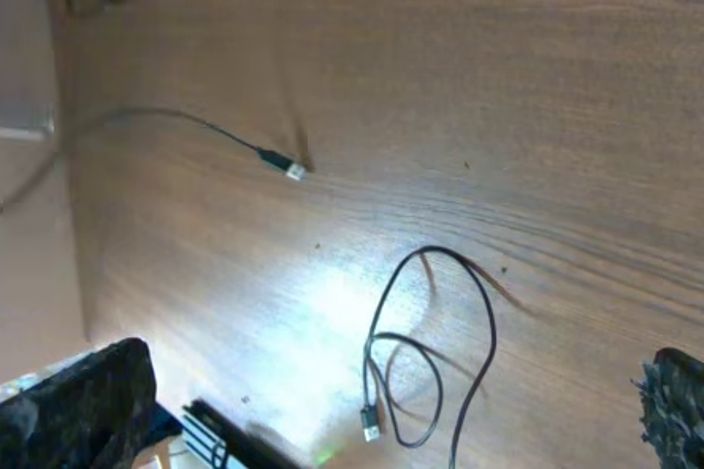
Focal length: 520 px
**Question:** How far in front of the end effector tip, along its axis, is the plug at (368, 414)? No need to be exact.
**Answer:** around 26 cm

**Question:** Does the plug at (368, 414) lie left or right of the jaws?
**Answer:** left

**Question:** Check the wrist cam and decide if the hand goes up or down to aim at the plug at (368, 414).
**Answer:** down

